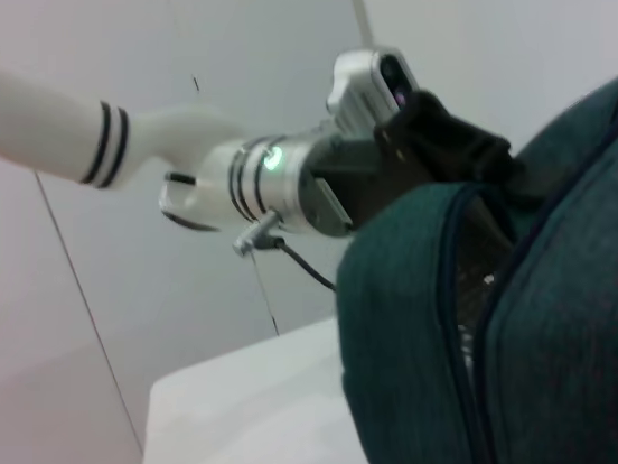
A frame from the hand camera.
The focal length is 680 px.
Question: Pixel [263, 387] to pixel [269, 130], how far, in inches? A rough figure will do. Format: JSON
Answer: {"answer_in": 35}

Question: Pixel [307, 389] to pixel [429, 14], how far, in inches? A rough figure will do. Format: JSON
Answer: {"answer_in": 30}

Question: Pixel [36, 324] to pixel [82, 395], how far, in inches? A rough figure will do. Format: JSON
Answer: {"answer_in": 7}

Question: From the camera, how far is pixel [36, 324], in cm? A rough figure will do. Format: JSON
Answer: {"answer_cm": 137}

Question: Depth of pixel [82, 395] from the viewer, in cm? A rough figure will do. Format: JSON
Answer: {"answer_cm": 140}

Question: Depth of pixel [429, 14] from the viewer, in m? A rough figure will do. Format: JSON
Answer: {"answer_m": 1.10}

